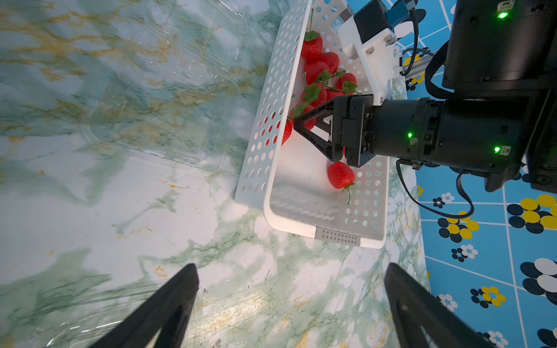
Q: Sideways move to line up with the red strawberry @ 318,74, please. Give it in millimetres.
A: Approximately 47 mm right.
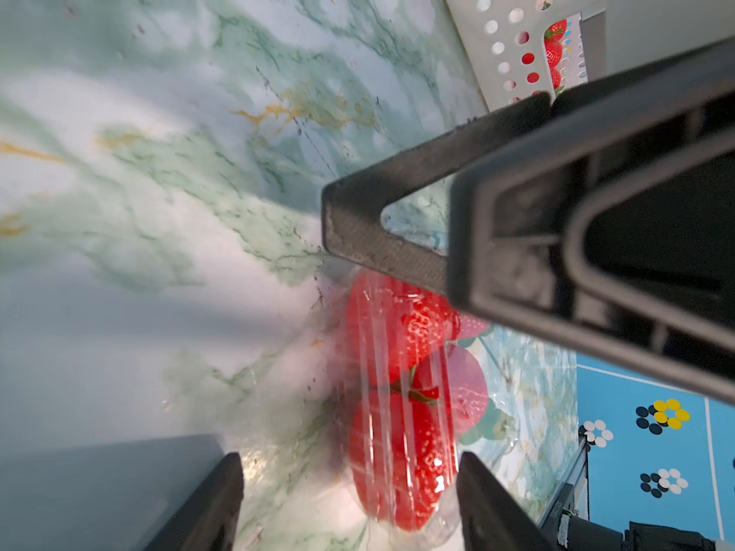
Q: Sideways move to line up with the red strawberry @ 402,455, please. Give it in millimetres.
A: Approximately 20 mm right.
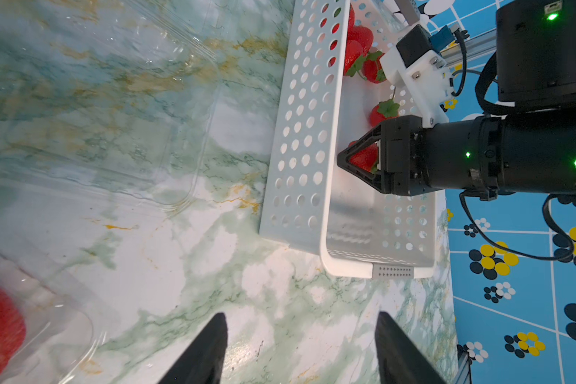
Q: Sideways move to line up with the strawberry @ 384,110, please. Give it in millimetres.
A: Approximately 118 mm right.
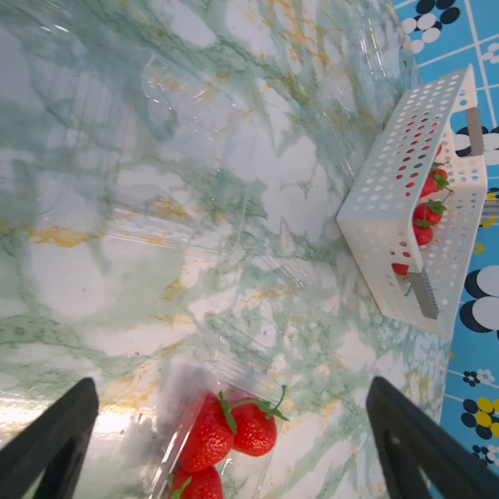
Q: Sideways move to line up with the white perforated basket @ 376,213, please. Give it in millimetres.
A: Approximately 157 mm right.
